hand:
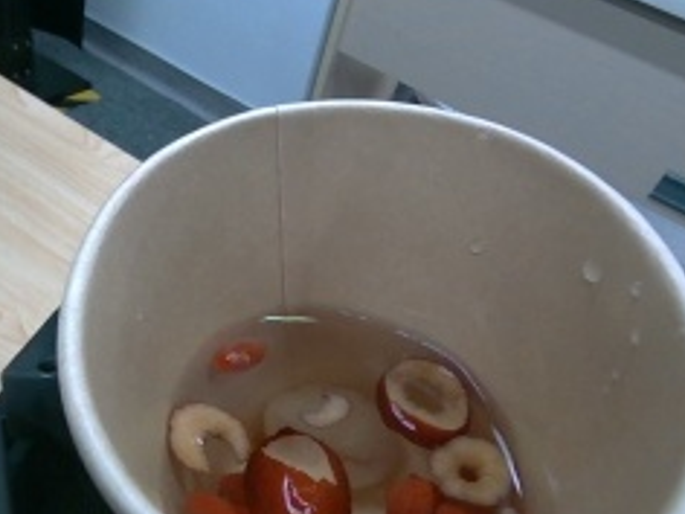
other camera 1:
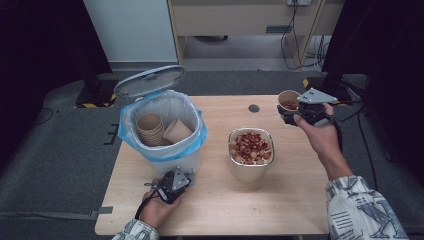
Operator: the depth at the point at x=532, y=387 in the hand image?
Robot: The point at x=532, y=387 in the hand image sits about 10.3 centimeters away.
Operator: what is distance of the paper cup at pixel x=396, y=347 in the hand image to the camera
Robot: The depth is 12.9 centimeters.
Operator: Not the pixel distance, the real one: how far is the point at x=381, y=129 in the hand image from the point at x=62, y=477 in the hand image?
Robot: Around 6.8 centimeters, point to point.
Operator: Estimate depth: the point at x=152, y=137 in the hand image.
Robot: 160.9 centimeters or so.
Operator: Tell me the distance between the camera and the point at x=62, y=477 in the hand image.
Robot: The point at x=62, y=477 in the hand image sits about 7.1 centimeters away.
